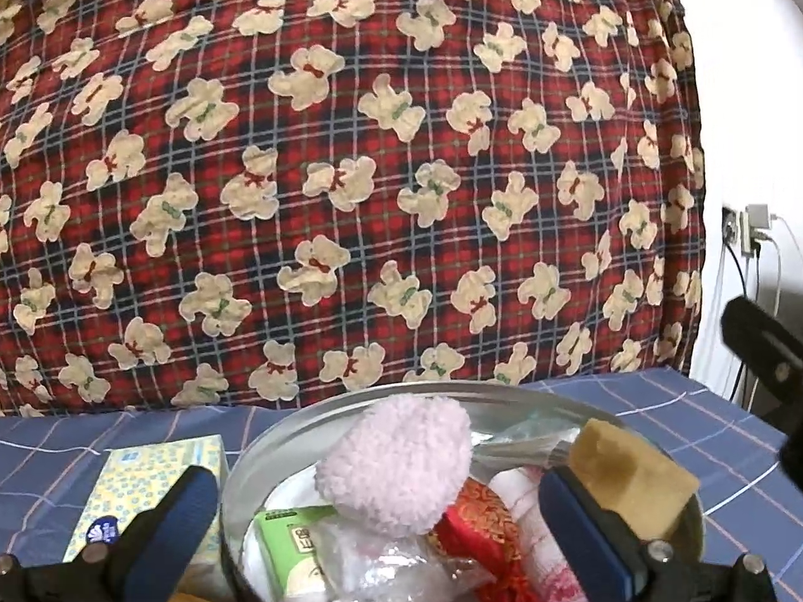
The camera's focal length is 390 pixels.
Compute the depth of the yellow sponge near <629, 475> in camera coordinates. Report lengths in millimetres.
146
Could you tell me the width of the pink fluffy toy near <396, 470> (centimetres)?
7.5
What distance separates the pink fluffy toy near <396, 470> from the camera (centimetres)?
16.5
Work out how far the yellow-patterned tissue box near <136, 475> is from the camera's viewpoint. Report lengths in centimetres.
20.5
